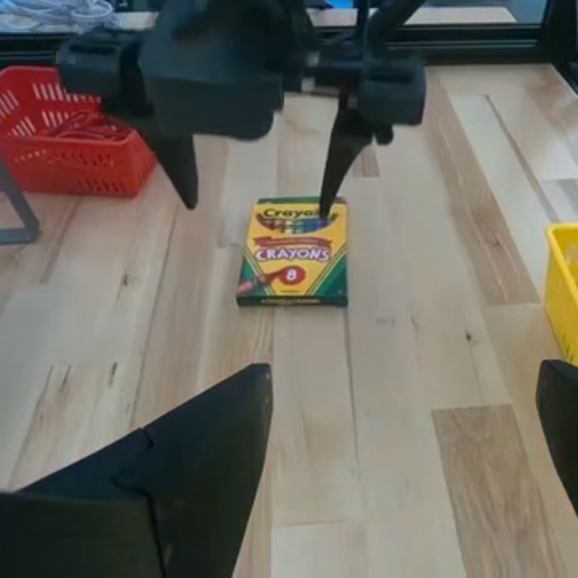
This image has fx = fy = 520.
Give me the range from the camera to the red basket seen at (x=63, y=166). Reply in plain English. Somewhere near 394 mm.
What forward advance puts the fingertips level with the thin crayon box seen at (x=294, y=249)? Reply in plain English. Still 257 mm.
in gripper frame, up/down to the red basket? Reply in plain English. The red basket is 13 mm up.
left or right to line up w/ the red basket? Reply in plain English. That's left.
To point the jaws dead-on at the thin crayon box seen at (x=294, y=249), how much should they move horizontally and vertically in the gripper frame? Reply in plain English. Go 60 mm left and 40 mm down.
